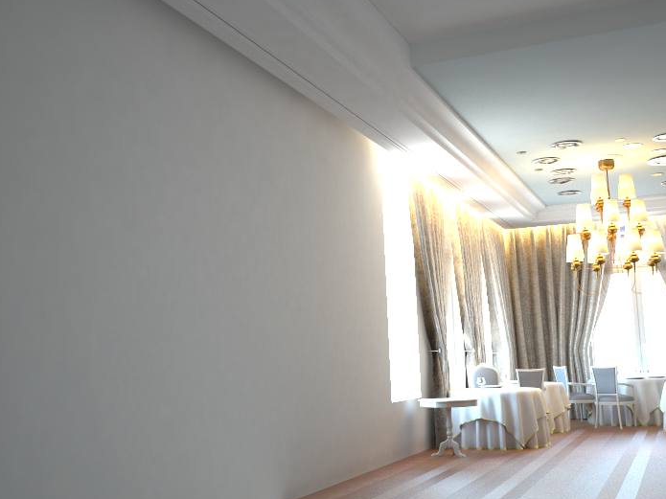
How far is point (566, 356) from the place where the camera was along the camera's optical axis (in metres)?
18.0

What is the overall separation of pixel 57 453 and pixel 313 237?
15.0ft

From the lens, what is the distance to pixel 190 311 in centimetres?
675

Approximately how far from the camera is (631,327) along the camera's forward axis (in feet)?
79.0

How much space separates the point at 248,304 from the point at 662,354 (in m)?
18.9

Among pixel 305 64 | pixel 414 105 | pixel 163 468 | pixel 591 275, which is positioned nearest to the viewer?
pixel 163 468

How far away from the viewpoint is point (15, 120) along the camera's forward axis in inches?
199

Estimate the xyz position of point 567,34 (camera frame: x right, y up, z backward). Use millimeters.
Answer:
(2244, 2066, -8284)

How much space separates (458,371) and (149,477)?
9.86 metres

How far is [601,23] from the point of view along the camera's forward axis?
8.18 m

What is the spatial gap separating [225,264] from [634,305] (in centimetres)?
1288

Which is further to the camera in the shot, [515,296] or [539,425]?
[515,296]

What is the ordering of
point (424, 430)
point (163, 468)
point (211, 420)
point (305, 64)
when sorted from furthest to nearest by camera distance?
point (424, 430) > point (305, 64) > point (211, 420) > point (163, 468)

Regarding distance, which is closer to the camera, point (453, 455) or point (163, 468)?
point (163, 468)

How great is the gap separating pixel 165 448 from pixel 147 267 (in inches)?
53.3

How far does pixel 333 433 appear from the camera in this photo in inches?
366

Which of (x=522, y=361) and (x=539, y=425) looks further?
(x=522, y=361)

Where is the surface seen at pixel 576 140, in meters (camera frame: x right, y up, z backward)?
(3.43, 1.54, -12.21)

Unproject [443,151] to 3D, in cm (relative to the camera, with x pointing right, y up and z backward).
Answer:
(147, 131, -1145)

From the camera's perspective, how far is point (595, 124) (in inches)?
448

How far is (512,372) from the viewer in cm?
1717

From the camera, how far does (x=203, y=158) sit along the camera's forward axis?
7.15 metres

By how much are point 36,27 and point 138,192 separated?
1.42m
